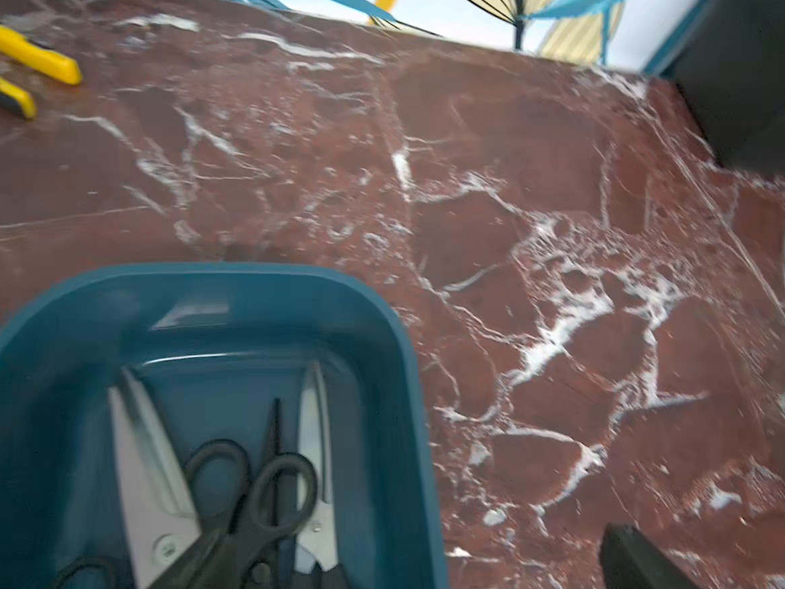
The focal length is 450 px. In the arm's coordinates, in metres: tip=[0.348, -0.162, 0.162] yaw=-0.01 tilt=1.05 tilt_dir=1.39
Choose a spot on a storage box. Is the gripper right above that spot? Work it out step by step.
Storage box: at (194, 279)
Going straight down, the gripper lands at: (335, 567)
Gap right in the image ≈ -0.078 m
Gap up in the image ≈ 0.102 m
Image right, in the arm's axes = (cos(yaw), sin(yaw)) = (cos(-0.01), sin(-0.01)) = (1.000, -0.010)
Image up, in the arm's axes = (-sin(yaw), cos(yaw)) = (0.010, 1.000)
Move = gap right * image right + gap up * image up = -0.078 * (1.000, -0.010) + 0.102 * (0.010, 1.000) = (-0.077, 0.103) m
Goal = tip + move = (0.348, -0.162) + (-0.077, 0.103) = (0.271, -0.059) m
Length of the move = sqrt((-0.077)^2 + 0.103^2) = 0.129 m
Lined up (within 0.02 m)? 0.129 >= 0.02, so no
